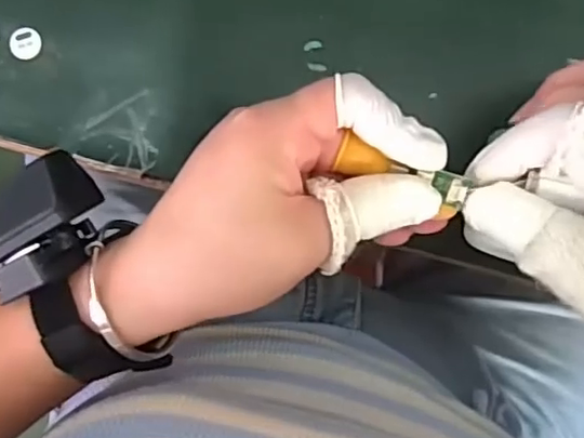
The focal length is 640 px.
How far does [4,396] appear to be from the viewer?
0.277m

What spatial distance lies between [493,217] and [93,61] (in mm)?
216

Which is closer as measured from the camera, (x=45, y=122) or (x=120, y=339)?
(x=120, y=339)

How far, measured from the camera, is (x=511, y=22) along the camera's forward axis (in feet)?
1.088

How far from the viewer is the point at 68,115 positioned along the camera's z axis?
328mm

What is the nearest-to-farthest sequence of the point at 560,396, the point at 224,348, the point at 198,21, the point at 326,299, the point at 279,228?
the point at 279,228
the point at 198,21
the point at 224,348
the point at 326,299
the point at 560,396

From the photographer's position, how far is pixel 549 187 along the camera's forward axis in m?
0.246

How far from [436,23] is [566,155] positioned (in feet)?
0.428

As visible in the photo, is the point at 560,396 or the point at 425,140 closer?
the point at 425,140

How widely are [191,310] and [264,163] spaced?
0.207ft

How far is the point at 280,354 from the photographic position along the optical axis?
14.95 inches

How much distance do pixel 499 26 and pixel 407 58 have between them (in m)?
0.050

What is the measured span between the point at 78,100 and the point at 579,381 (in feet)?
1.285

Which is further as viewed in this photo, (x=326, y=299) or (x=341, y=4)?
(x=326, y=299)

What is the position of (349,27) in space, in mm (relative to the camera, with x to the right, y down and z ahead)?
(30, -100, 331)

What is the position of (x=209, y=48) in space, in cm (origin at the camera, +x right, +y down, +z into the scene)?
(-4.4, -9.0, 32.8)

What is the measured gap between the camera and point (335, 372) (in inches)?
14.52

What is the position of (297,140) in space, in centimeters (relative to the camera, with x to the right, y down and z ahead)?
(0.2, -2.9, 23.3)

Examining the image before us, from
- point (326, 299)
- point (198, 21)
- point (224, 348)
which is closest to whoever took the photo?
point (198, 21)

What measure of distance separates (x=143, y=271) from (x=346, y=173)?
90 mm

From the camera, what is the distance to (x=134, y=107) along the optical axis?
323 mm

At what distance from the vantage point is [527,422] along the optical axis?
475 millimetres

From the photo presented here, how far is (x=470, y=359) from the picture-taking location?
0.441 meters
